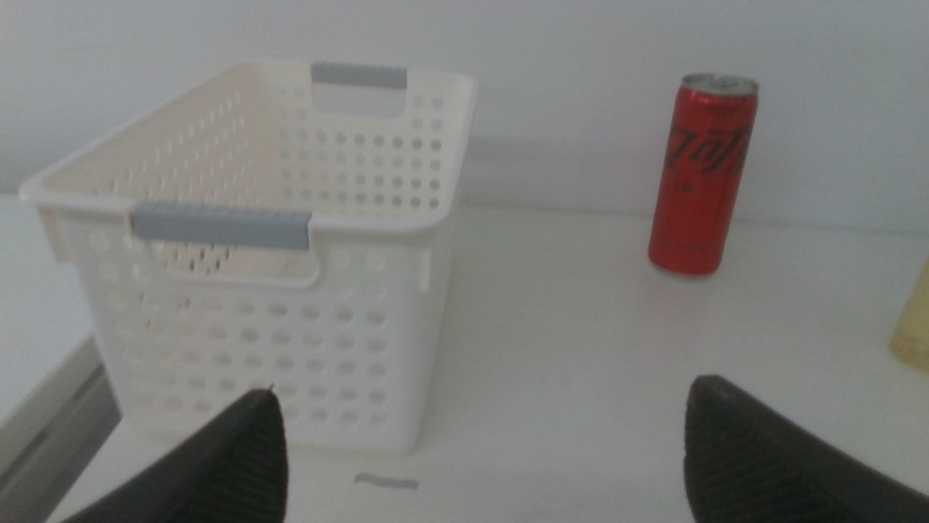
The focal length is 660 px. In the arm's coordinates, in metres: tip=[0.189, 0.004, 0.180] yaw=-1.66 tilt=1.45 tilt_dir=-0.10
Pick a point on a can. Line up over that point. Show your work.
Can: at (717, 96)
Going straight down, the gripper lands: below the picture
Error right in the picture ≈ 0.170 m
Error up in the picture ≈ 0.347 m
Picture right, in the arm's axes = (cos(yaw), sin(yaw)) = (cos(-1.66), sin(-1.66)) = (-0.089, -0.996)
Picture up, in the arm's axes = (-sin(yaw), cos(yaw)) = (0.996, -0.089)
Move = error right × picture right + error up × picture up = 0.170 × (-0.089, -0.996) + 0.347 × (0.996, -0.089) = (0.330, -0.200) m
New position = tip + move = (0.189, 0.004) + (0.330, -0.200) = (0.519, -0.196) m
Distance to move = √(0.330² + (-0.200)²) = 0.386 m
Lined up already (within 0.02 m)? 0.386 ≥ 0.02, so no
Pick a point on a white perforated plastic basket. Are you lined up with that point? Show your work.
White perforated plastic basket: at (253, 295)
Going straight down, the gripper lands: below the picture
Error right in the picture ≈ -0.091 m
Error up in the picture ≈ 0.156 m
Picture right, in the arm's axes = (cos(yaw), sin(yaw)) = (cos(-1.66), sin(-1.66)) = (-0.089, -0.996)
Picture up, in the arm's axes = (-sin(yaw), cos(yaw)) = (0.996, -0.089)
Move = error right × picture right + error up × picture up = -0.091 × (-0.089, -0.996) + 0.156 × (0.996, -0.089) = (0.163, 0.077) m
New position = tip + move = (0.189, 0.004) + (0.163, 0.077) = (0.352, 0.081) m
Distance to move = √(0.163² + 0.077²) = 0.180 m
Lined up (within 0.02 m)? 0.180 ≥ 0.02, so no
